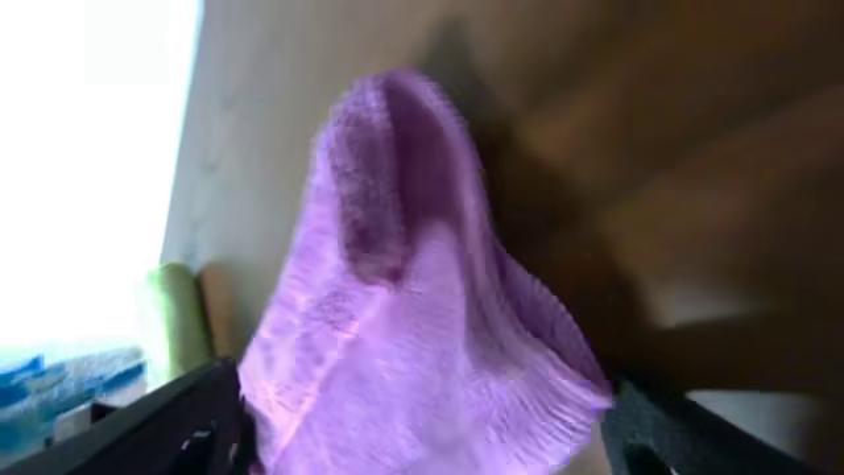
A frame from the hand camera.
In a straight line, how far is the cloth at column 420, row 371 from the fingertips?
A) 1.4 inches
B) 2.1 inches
A) 1.4 inches
